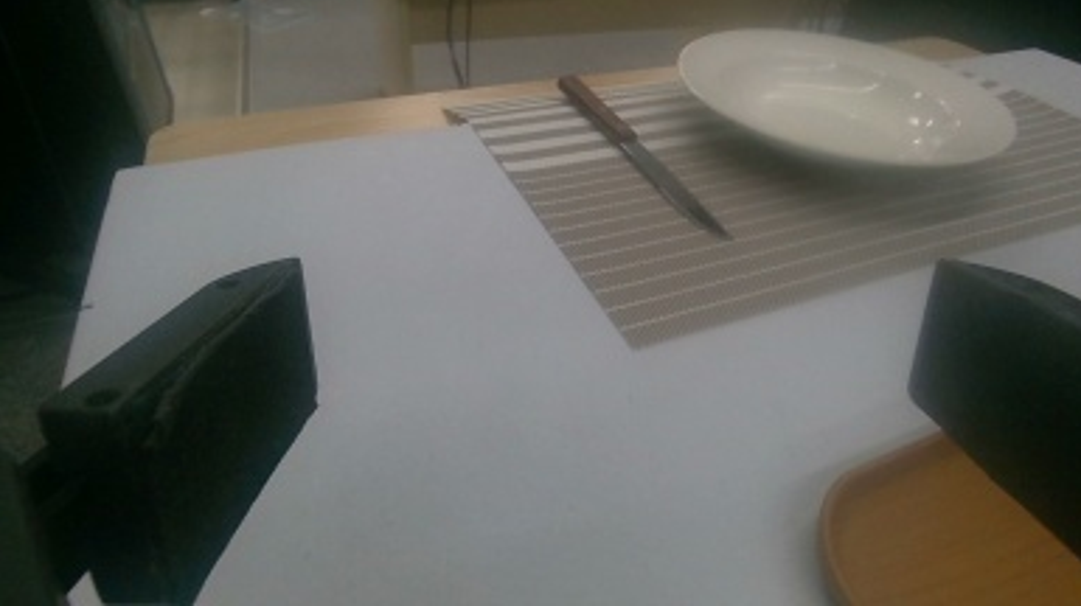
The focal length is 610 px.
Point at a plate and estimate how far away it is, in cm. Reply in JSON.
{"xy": [854, 105], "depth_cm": 44.7}
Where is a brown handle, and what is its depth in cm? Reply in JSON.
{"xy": [574, 88], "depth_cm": 44.7}
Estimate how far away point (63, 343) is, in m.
1.09
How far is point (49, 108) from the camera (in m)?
1.03
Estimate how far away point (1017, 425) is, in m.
0.07
